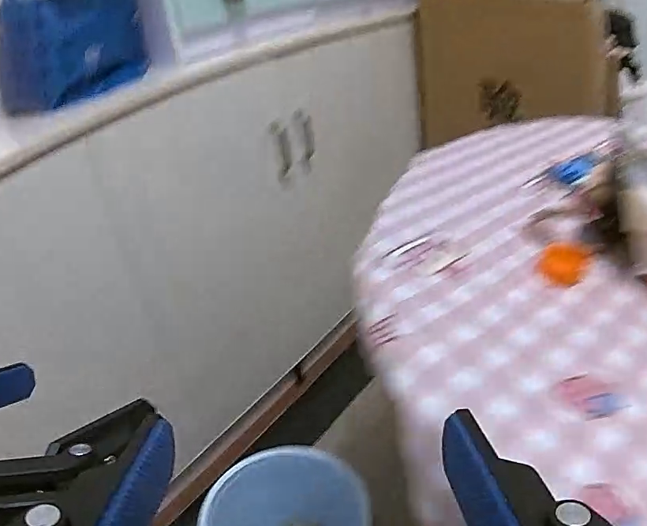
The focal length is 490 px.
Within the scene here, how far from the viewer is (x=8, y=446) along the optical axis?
580 mm

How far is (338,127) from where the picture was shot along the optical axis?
3.330 ft

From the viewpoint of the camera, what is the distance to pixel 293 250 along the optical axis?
39.79 inches

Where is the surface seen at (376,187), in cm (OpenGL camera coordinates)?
(13.3, 18.8, -120.4)

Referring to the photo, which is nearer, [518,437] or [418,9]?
[518,437]

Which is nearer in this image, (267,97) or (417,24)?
(267,97)

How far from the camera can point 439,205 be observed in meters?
0.38

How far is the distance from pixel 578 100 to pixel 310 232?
694 millimetres

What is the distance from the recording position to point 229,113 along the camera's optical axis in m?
0.78

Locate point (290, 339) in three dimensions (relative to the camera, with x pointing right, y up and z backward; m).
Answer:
(-0.073, -0.169, -1.082)

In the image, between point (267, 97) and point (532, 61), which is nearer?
point (267, 97)

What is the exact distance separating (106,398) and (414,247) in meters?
0.61

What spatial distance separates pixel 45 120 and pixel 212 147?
27.9 centimetres

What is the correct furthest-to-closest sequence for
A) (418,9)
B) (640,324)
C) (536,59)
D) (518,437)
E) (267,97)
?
1. (418,9)
2. (536,59)
3. (267,97)
4. (640,324)
5. (518,437)

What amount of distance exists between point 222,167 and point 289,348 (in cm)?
47.0

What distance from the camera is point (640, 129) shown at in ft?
1.61

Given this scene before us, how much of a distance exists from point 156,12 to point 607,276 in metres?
0.80

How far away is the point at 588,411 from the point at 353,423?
909 millimetres

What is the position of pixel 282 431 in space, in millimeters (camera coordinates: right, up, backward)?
(-93, -382, -1063)

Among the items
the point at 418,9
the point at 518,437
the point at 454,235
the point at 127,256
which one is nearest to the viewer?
the point at 518,437

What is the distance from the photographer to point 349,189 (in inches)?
43.61

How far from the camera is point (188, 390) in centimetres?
87.0

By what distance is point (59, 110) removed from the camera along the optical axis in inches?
26.48
